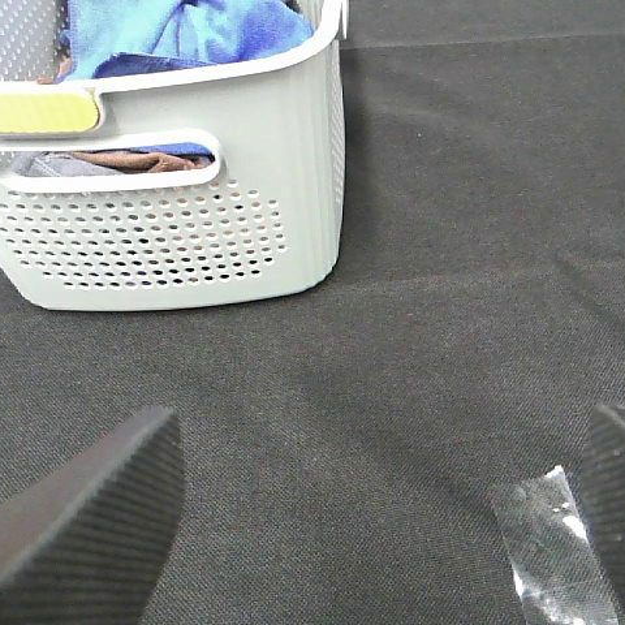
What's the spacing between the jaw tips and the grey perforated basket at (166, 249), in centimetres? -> approximately 32.5 centimetres
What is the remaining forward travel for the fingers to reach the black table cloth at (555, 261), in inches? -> approximately 14.1 inches
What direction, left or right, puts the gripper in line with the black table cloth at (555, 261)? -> right
